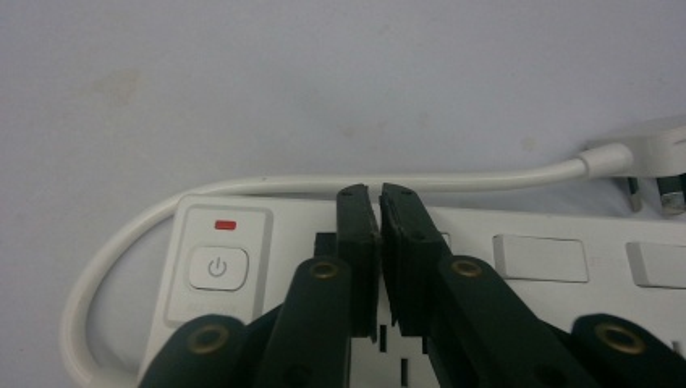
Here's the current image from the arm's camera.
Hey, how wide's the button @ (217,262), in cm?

Maybe 1.8 centimetres.

